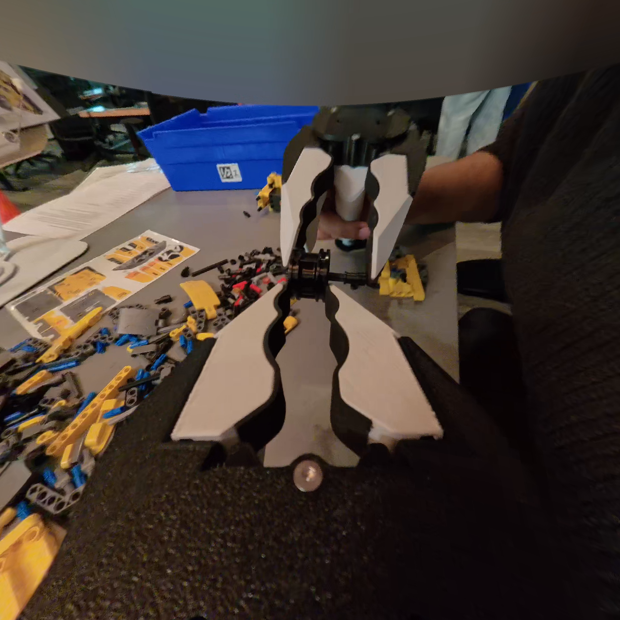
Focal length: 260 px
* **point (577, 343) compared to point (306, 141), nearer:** point (577, 343)
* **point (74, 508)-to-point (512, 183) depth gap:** 0.103 m
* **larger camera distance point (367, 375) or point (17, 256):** point (17, 256)
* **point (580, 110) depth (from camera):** 0.145 m
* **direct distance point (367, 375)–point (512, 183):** 0.295 m
